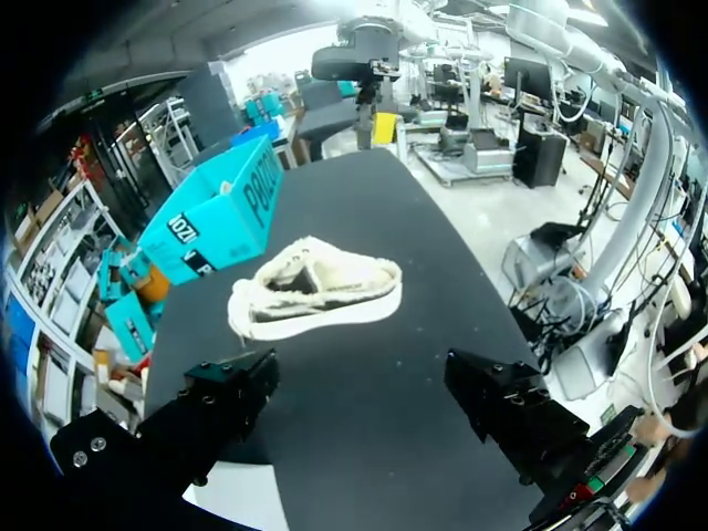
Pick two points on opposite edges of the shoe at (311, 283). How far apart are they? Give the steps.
Physical span ≈ 12.5 cm
Opposite edges: (303, 238), (320, 326)
Span in pixels = sqrt((320 - 303)^2 + (326 - 238)^2) = 90 px
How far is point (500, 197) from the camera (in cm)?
160.8
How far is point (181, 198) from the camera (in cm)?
51.3
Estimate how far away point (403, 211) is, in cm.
46.3
